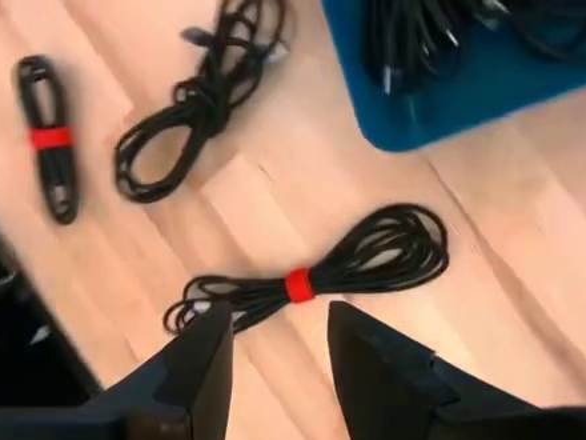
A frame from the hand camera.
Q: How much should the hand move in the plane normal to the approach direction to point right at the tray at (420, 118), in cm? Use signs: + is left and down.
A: (-9.2, -3.6)
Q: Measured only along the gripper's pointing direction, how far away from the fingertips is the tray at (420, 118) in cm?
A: 16.4
